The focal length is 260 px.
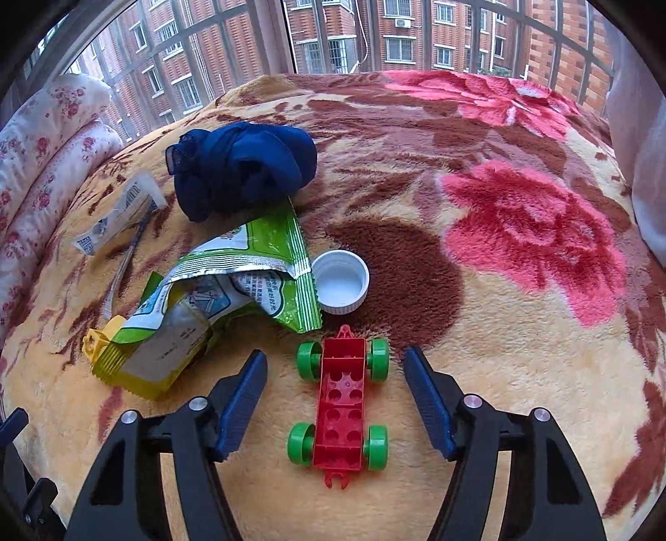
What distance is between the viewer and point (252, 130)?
129mm

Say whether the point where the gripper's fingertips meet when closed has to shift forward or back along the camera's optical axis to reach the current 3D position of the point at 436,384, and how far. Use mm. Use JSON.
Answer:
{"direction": "back", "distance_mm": 46}

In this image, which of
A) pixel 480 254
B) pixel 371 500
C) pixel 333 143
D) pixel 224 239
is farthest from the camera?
pixel 333 143

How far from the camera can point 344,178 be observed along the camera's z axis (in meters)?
0.182

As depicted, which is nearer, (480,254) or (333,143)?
(480,254)

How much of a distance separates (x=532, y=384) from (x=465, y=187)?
0.146 m

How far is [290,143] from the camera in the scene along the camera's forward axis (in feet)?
0.421

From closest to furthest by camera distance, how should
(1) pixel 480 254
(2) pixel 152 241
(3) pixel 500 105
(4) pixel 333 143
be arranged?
1. (1) pixel 480 254
2. (2) pixel 152 241
3. (4) pixel 333 143
4. (3) pixel 500 105

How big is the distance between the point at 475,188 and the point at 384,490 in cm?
20.4

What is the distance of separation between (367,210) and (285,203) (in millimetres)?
55

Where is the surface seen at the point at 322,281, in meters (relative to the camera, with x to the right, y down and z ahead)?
(-0.006, -0.004, 0.129)

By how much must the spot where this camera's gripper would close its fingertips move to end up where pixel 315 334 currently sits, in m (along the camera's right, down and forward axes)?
(-0.011, -0.013, 0.001)

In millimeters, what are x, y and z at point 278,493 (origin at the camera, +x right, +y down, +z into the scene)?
(-25, 89, 84)

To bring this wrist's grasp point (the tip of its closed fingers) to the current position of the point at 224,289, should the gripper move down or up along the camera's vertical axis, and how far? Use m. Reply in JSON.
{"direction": "up", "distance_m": 0.037}

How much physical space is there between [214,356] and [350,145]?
208 mm

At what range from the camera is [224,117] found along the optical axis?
0.300 meters

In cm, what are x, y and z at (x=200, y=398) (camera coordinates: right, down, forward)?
(-4.7, 3.8, 7.5)

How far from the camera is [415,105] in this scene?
0.844 feet

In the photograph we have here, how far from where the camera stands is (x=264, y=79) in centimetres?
30.5

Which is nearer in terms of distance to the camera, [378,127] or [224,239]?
[224,239]

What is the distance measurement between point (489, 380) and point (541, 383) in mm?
35

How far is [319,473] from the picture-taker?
9.1 cm

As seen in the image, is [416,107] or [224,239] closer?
[224,239]

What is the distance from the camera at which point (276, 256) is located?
12.1cm

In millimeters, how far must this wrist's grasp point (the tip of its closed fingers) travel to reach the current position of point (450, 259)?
87

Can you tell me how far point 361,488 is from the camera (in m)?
0.084

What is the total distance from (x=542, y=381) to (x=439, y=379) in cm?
7.4
